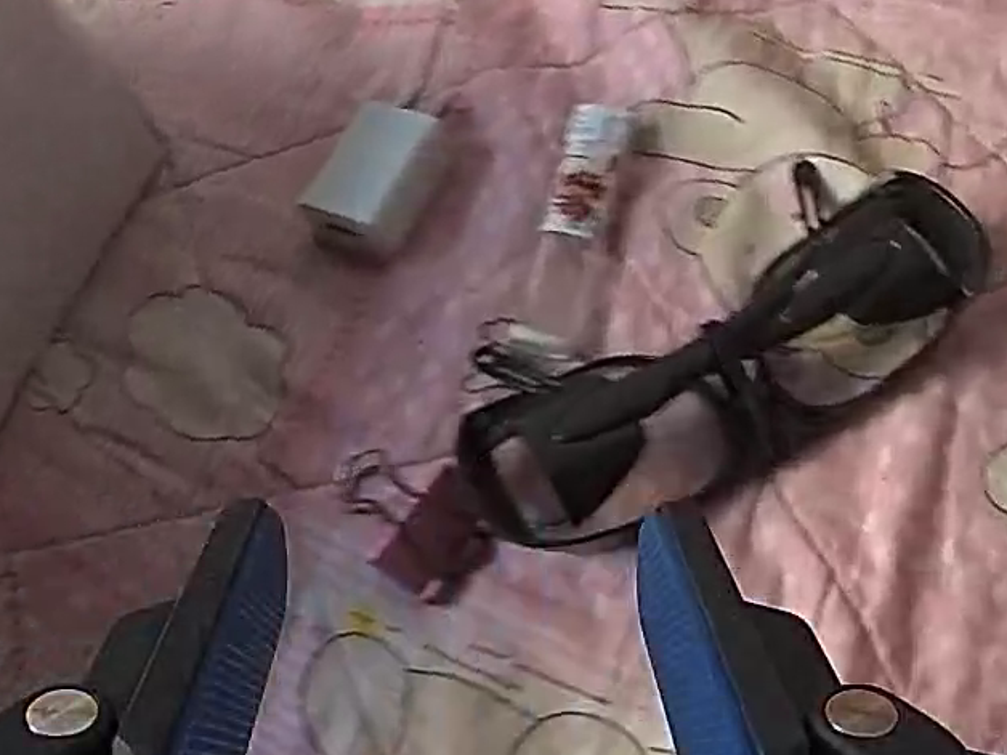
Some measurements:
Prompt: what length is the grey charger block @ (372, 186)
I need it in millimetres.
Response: 50 mm

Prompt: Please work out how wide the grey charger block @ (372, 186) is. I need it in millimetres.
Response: 33 mm

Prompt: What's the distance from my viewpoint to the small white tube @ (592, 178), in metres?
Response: 0.285 m

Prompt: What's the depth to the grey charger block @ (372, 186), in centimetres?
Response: 29.1 cm

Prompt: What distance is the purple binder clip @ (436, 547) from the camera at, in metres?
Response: 0.240 m

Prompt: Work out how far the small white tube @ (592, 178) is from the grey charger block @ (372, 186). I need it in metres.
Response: 0.064 m

